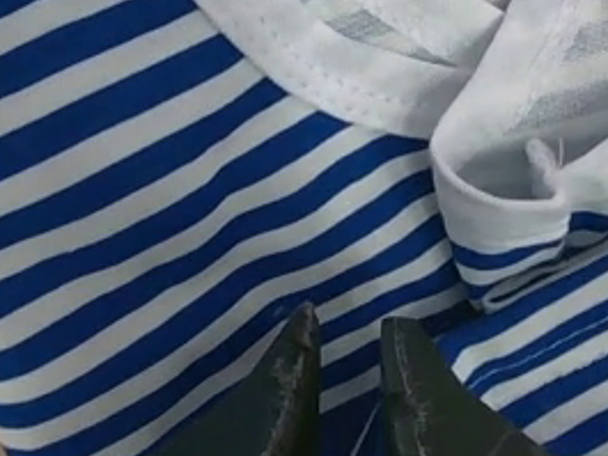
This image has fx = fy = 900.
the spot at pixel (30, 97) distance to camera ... 130 millimeters.
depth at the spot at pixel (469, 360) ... 157 millimeters.
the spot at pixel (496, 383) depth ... 162 millimeters.
